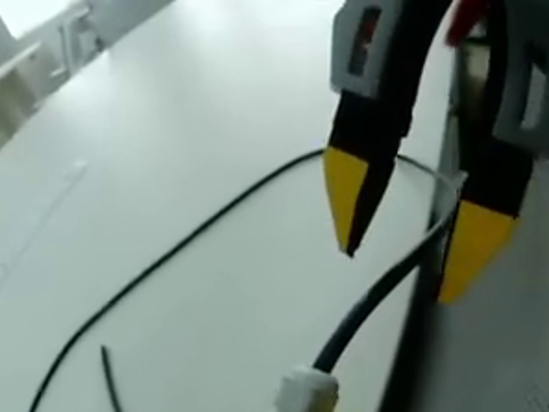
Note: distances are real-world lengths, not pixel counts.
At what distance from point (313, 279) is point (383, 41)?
245mm

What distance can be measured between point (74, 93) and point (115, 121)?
438 mm

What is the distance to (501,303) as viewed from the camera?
0.265 m

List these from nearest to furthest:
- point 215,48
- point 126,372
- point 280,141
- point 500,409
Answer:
point 500,409 → point 126,372 → point 280,141 → point 215,48

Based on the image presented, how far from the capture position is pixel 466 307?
0.274m

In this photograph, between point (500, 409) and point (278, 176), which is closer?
point (500, 409)

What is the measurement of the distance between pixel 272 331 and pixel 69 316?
0.254 meters

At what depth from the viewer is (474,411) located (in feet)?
0.713

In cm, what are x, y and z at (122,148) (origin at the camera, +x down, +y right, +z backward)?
(-10.2, -25.9, -63.6)

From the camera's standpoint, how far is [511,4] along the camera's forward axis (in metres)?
0.092

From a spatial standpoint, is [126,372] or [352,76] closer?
[352,76]

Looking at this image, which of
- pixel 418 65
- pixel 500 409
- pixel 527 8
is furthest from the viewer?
pixel 500 409

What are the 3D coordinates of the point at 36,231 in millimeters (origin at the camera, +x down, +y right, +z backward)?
(33, -389, -555)

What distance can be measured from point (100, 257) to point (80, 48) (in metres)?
1.912

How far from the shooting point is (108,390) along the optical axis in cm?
31.6

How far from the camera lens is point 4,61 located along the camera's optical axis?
3.287m

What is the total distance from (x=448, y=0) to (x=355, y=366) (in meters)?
0.247

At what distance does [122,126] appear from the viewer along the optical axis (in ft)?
2.302

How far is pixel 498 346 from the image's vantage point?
0.244 meters

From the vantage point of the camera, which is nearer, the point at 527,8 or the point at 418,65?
the point at 527,8

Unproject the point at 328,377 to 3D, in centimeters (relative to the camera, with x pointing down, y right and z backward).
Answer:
(5.3, 1.7, -11.3)

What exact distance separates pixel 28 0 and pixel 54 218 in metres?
3.580

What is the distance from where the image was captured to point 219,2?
121.8cm
